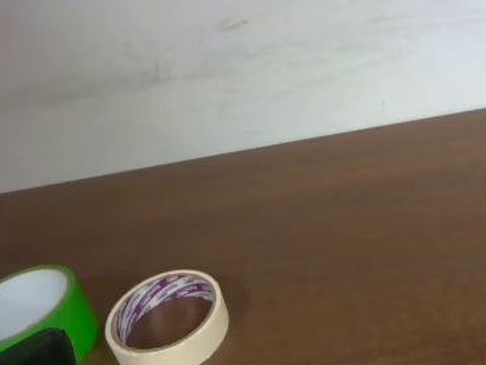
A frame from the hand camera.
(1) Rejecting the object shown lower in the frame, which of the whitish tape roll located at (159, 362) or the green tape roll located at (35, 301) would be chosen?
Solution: the green tape roll
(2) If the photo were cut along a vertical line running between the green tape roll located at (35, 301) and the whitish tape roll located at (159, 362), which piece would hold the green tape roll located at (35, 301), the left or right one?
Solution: left
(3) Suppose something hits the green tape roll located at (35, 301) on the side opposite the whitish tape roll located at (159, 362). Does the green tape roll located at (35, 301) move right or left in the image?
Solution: right
